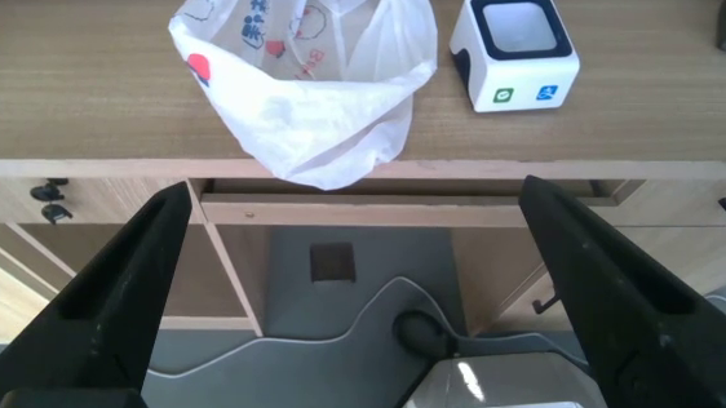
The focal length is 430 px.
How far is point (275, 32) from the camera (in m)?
0.497
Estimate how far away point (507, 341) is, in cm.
99.4
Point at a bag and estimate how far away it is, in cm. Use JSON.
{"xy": [306, 44], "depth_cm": 50.2}
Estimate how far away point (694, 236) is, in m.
0.595
